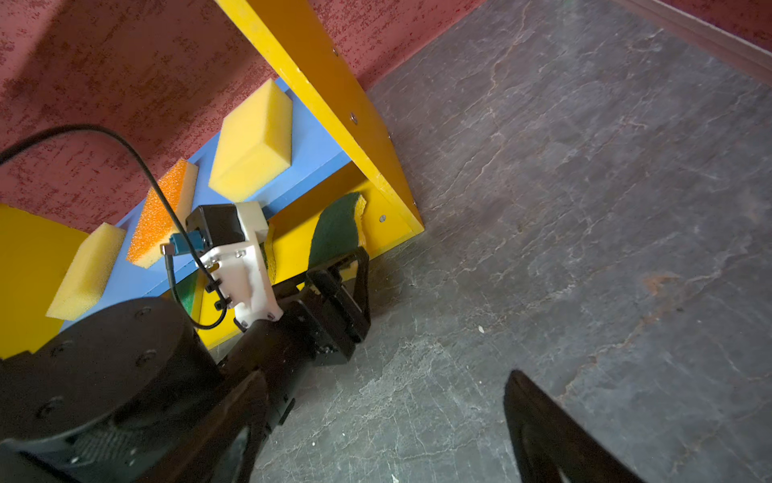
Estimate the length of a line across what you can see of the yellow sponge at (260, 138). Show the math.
Real size ≈ 10.2 cm
Opposite edges: (209, 185), (291, 111)
Size in pixels = √((291 − 209)² + (185 − 111)²) = 110 px
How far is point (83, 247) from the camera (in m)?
0.382
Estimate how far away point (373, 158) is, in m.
0.233
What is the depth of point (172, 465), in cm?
6.0
